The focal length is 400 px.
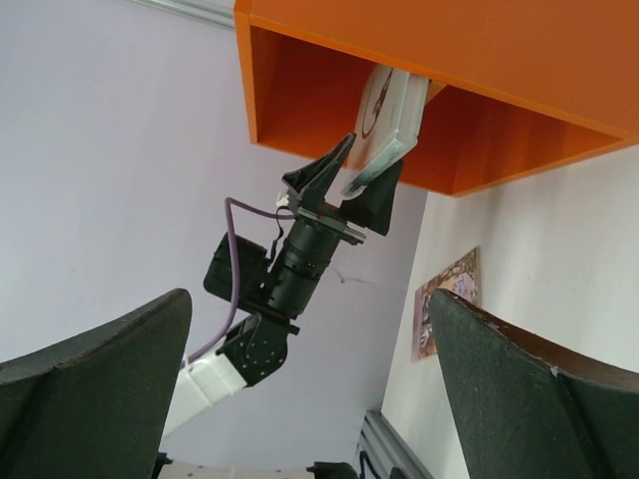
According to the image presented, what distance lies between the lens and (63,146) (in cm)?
78.6

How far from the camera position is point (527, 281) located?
431 mm

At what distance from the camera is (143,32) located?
0.818 m

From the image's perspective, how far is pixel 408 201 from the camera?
34.18 inches

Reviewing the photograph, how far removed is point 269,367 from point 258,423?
1.423 ft

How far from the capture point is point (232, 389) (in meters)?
0.447

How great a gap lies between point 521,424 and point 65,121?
93.5cm

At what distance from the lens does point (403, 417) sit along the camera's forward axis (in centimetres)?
65.1

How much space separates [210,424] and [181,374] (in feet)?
1.365

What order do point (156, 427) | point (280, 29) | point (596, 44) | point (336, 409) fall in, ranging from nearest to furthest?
1. point (156, 427)
2. point (280, 29)
3. point (596, 44)
4. point (336, 409)

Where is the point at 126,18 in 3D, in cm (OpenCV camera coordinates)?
(-39.6, -45.4, 81.6)

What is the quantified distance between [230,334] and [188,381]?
69 millimetres

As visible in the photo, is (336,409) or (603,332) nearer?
(603,332)

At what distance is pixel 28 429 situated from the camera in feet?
0.212

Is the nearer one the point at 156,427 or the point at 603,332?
the point at 156,427

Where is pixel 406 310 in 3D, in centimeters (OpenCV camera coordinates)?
(16.3, 13.3, 75.2)

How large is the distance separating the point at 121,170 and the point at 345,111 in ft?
1.561

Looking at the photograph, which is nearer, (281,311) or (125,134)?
(281,311)

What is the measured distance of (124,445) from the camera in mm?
97

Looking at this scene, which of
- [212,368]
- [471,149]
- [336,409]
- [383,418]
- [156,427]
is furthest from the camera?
[336,409]

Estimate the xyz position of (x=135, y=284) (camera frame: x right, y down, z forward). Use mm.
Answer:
(-367, 90, 790)

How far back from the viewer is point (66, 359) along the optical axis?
0.081 metres

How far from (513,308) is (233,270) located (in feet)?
1.022
